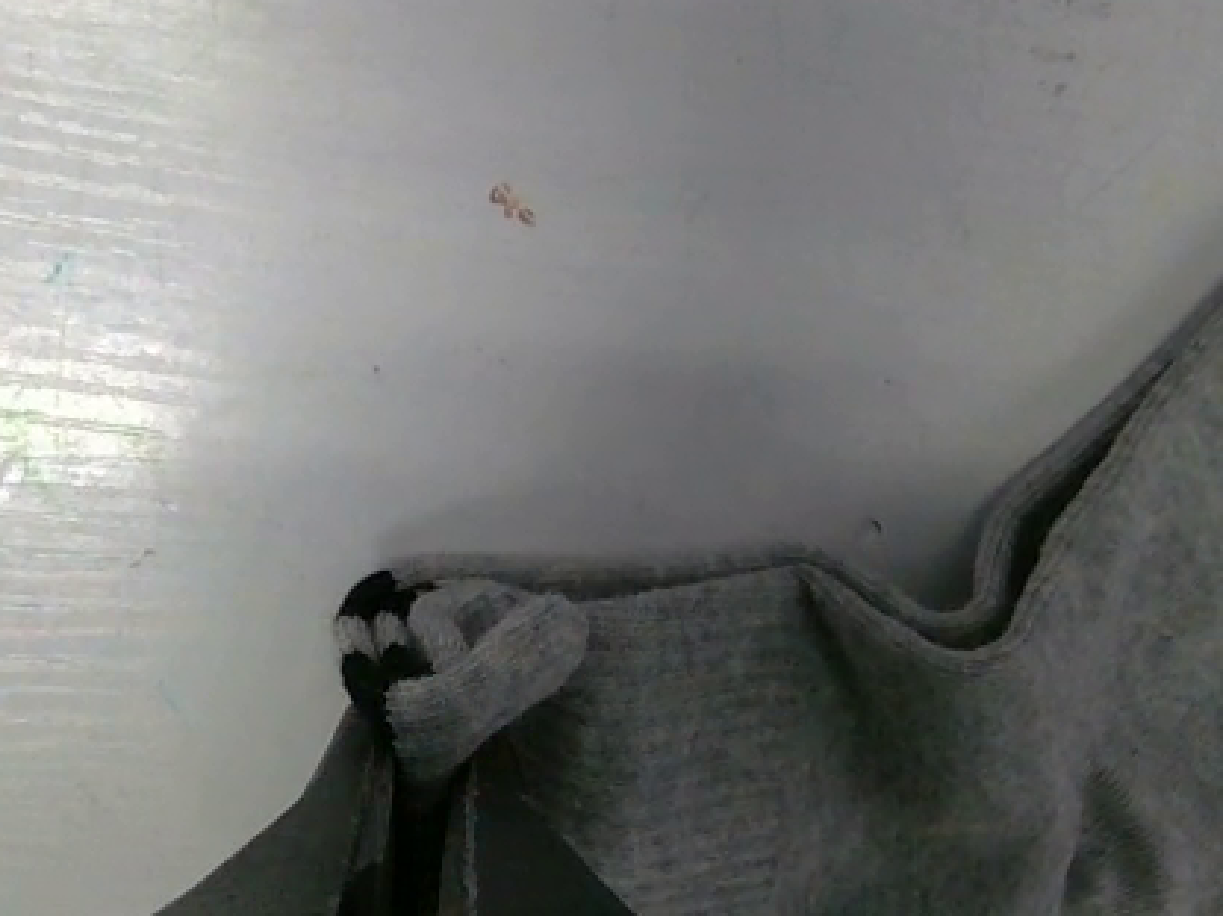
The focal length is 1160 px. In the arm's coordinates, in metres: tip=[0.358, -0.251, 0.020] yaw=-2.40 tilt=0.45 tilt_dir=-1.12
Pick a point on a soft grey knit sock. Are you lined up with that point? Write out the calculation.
Soft grey knit sock: at (1053, 781)
Spot straight below the gripper: (434, 692)
Gap right in the image ≈ 0.088 m
Gap up in the image ≈ -0.013 m
Image right, in the arm's axes = (cos(yaw), sin(yaw)) = (cos(-2.40), sin(-2.40)) = (-0.737, -0.675)
Image up, in the arm's axes = (-sin(yaw), cos(yaw)) = (0.675, -0.737)
Move = gap right * image right + gap up * image up = 0.088 * (-0.737, -0.675) + (-0.013) * (0.675, -0.737) = (-0.074, -0.050) m
Goal = tip + move = (0.358, -0.251) + (-0.074, -0.050) = (0.284, -0.301) m
Distance to move = sqrt((-0.074)^2 + (-0.050)^2) = 0.089 m
Lined up (within 0.02 m)? 0.089 >= 0.02, so no
